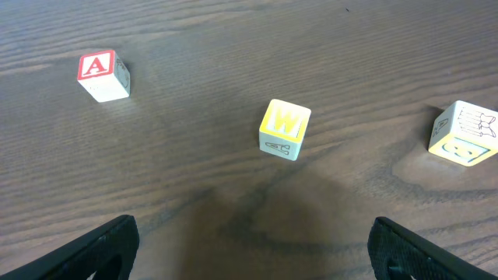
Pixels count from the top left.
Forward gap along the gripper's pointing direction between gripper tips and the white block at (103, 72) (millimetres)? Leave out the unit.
140
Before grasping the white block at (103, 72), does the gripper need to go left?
Yes.
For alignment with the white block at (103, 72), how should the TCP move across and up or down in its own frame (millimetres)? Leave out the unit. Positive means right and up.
(-122, 31)
